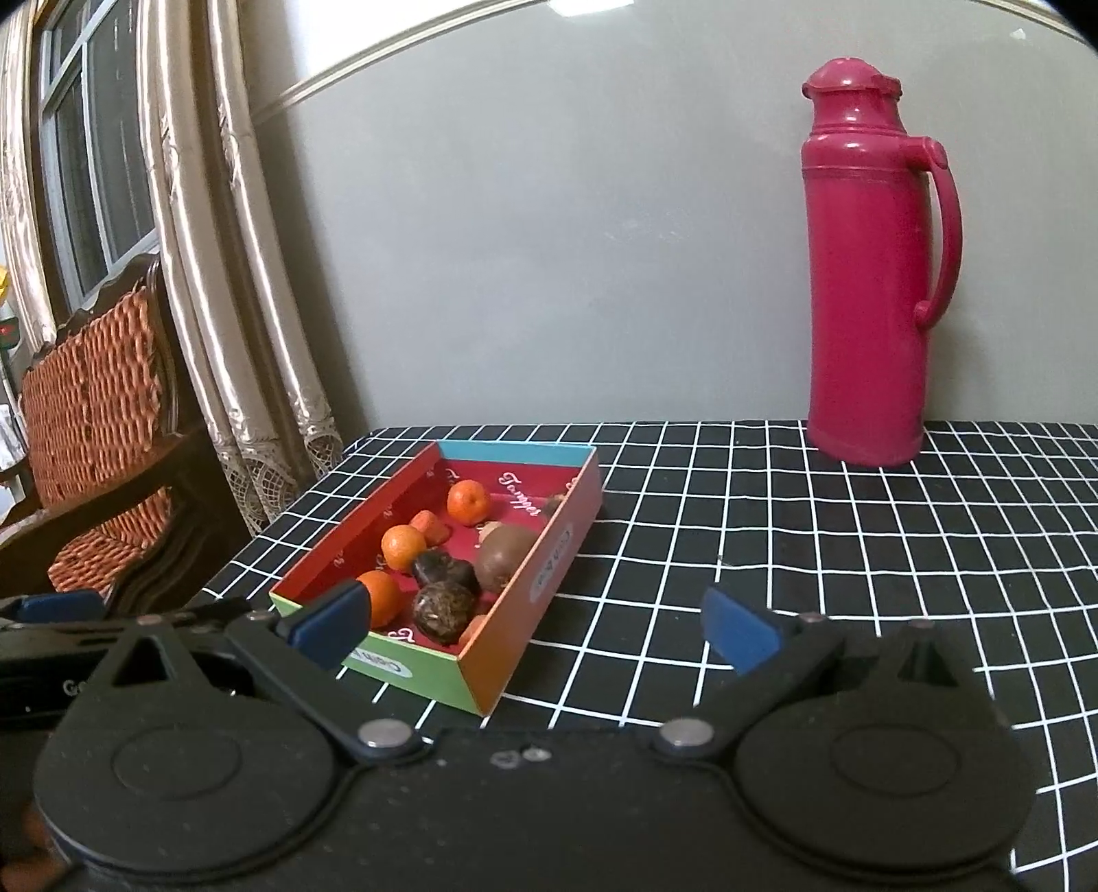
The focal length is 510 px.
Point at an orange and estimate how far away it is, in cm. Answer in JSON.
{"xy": [466, 503], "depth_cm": 43.9}
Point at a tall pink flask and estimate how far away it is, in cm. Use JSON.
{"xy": [875, 304], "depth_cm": 35.7}
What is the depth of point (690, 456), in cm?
50.2
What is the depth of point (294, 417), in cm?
73.1
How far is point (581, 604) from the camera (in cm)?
35.2
